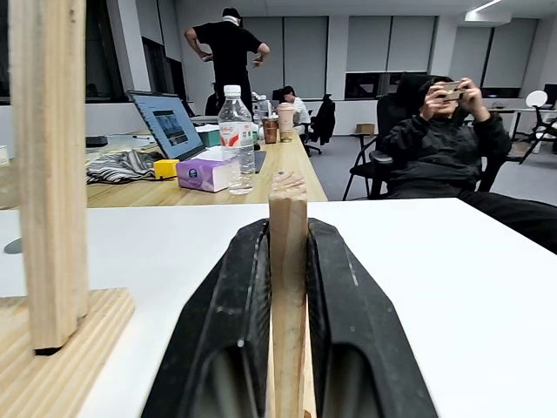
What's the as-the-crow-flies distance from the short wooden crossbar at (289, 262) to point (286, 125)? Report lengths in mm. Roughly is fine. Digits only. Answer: 1345
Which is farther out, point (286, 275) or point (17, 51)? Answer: point (17, 51)
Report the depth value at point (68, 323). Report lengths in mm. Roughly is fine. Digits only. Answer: 185
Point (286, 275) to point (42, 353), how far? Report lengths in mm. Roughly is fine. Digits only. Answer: 198
